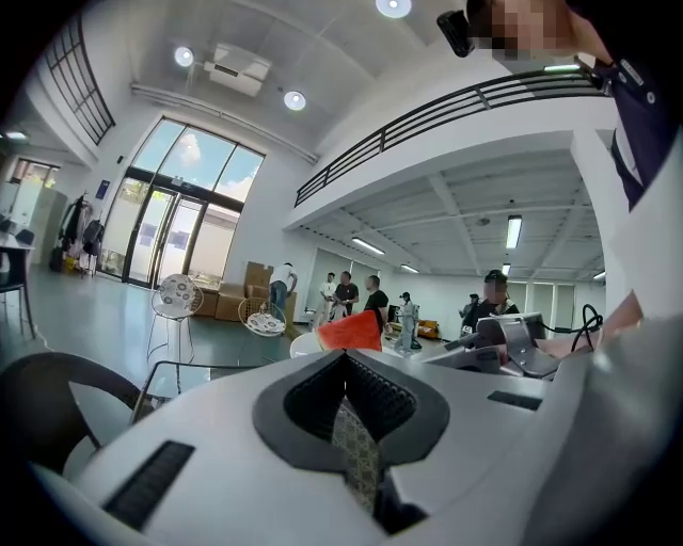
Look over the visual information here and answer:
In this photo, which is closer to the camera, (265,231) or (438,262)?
(265,231)

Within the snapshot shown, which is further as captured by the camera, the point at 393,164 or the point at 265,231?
the point at 265,231

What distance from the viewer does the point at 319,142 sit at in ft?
12.664

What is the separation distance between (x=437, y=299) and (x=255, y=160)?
296.03 inches

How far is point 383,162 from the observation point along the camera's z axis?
171.0cm

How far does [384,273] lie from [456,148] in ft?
18.418

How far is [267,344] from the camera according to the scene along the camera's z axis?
2082mm

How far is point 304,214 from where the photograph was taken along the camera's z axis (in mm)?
3118

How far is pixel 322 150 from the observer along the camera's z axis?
3.827 meters

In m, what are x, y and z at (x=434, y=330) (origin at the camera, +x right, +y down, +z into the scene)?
(3.395, 2.158, 5.353)

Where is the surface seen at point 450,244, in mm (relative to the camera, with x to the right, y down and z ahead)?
(2590, -666, 3454)

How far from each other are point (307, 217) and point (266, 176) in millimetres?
2033

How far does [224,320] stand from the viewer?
8.022 feet

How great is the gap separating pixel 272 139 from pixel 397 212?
12.537ft

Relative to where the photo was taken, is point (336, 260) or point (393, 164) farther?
point (336, 260)

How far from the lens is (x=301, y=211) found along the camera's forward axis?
329.5cm

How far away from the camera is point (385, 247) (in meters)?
4.615
